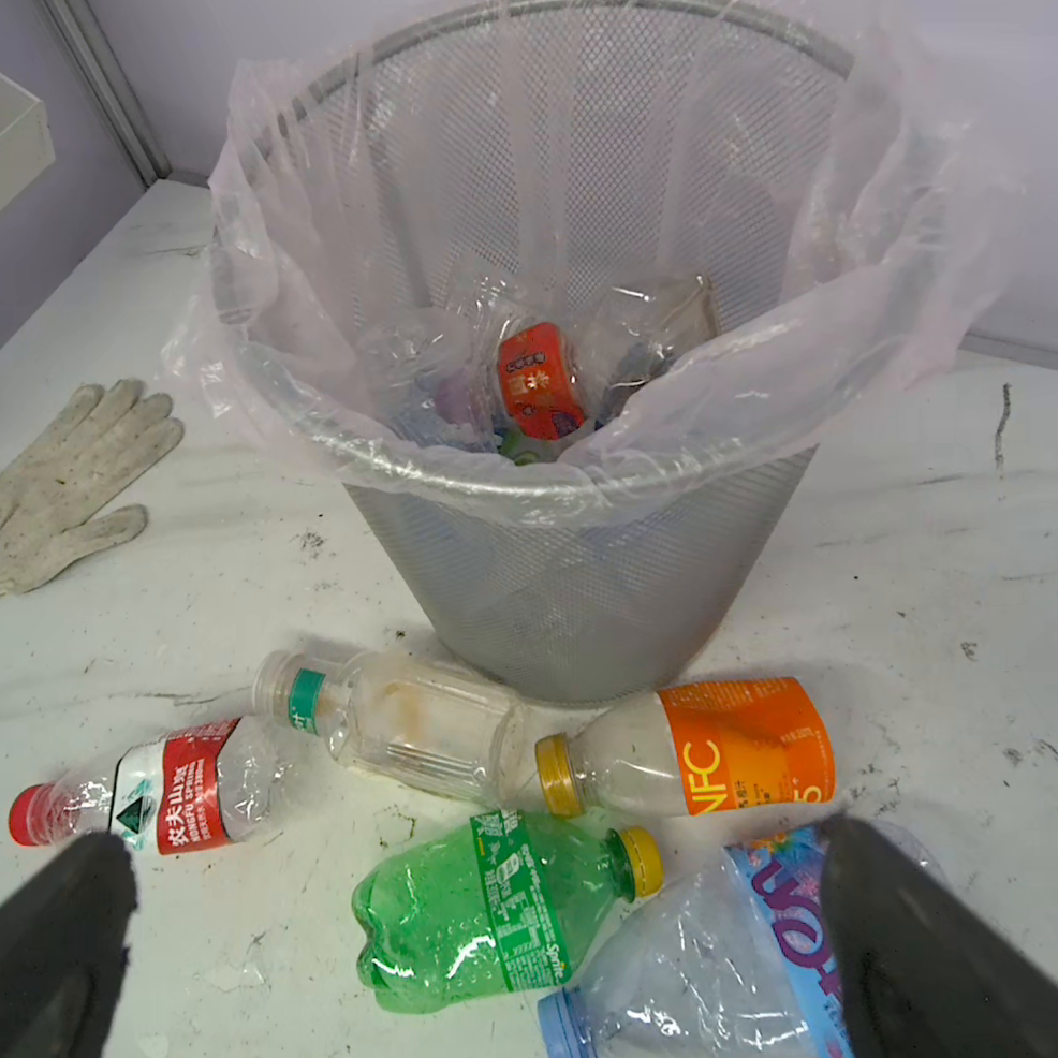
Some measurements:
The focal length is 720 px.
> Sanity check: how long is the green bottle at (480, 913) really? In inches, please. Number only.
5.9
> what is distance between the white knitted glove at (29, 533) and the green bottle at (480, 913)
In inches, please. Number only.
17.1
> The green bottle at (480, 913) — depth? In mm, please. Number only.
345
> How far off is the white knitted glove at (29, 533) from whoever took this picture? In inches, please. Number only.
22.2
